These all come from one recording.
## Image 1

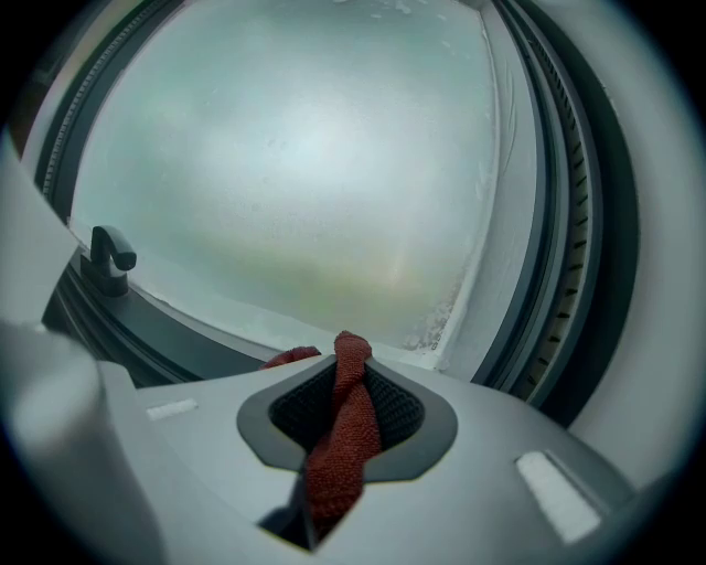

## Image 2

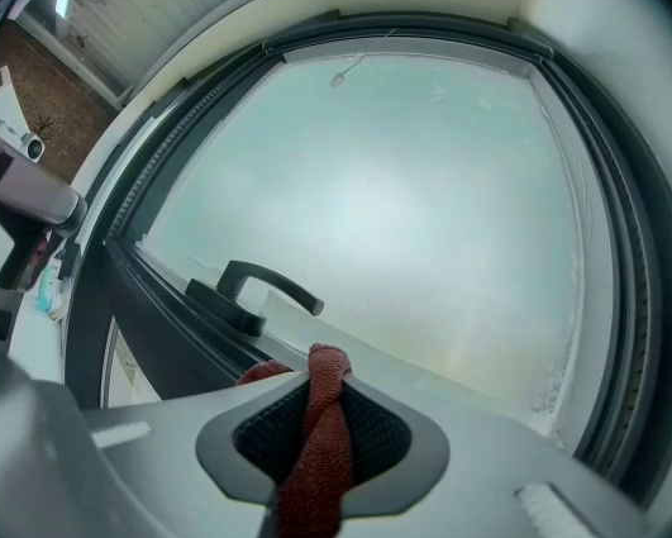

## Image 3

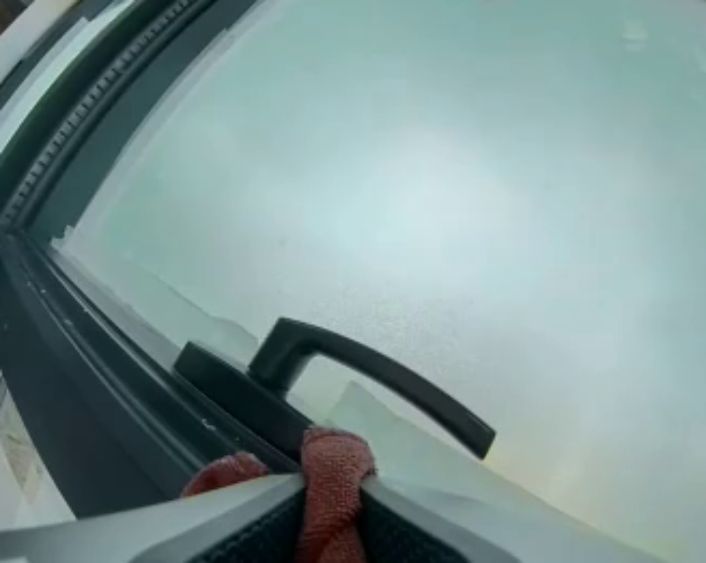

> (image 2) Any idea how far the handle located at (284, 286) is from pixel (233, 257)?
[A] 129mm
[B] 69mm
[A]
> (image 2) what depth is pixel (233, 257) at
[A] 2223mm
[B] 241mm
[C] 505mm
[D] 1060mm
[B]
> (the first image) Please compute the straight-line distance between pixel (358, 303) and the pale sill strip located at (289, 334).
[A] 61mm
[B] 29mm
[A]
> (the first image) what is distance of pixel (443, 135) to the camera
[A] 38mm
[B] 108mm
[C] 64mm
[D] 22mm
[B]
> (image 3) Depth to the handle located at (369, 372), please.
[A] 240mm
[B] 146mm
[B]
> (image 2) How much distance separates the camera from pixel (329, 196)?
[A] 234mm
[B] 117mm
[A]
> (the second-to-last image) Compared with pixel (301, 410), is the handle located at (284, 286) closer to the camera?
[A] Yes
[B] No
[B]
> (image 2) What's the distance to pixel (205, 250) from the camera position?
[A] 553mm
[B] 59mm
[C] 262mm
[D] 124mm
[C]
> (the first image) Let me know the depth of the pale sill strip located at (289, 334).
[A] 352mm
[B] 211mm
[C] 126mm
[C]
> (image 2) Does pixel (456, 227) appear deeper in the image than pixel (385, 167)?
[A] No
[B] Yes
[A]
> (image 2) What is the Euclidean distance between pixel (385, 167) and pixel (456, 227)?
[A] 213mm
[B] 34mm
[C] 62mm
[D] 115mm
[D]
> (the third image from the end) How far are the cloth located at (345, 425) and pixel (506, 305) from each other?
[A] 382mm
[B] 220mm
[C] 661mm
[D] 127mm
[D]
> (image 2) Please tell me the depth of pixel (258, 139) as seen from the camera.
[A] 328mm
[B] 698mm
[A]
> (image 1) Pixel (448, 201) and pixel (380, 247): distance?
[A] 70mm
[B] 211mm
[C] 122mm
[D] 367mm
[A]
